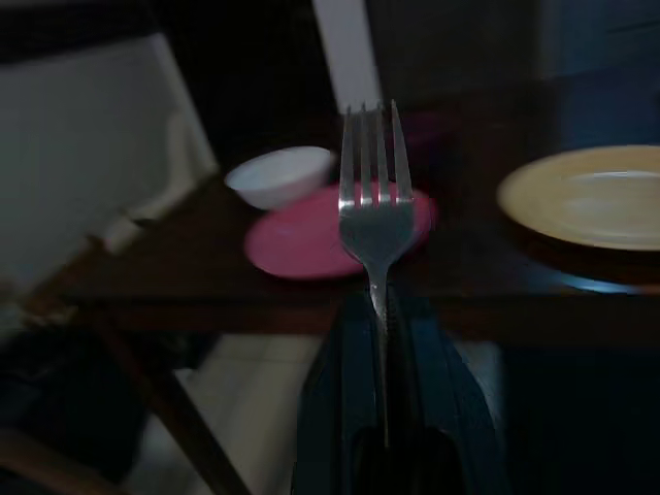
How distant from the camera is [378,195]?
131mm

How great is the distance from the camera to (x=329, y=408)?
6.9cm

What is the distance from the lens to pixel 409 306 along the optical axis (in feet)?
0.289

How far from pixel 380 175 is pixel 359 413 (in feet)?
0.265

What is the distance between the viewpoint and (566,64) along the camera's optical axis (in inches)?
41.56

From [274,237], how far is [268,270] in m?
0.074

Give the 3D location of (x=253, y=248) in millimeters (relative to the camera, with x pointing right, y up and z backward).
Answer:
(-85, -6, -452)

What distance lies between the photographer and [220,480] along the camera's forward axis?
74.0cm

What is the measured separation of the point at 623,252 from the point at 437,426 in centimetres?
29.1

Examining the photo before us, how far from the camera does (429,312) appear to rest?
0.285 ft

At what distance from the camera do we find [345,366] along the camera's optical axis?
74 millimetres

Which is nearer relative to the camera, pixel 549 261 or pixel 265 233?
pixel 549 261

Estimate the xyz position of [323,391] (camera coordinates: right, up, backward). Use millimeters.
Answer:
(-1, -26, -71)

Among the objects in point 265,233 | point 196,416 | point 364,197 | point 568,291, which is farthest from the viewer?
point 196,416

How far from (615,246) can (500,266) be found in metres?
0.077

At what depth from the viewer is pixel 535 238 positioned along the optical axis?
33.6 centimetres

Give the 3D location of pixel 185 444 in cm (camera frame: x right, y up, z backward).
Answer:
(-23.9, -32.9, -67.1)

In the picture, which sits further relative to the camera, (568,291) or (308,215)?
(308,215)

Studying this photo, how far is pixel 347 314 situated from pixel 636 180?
39.0cm

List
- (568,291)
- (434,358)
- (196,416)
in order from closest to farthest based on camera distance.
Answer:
(434,358), (568,291), (196,416)

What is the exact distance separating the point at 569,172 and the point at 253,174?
0.430 meters

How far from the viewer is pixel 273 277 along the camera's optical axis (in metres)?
0.402
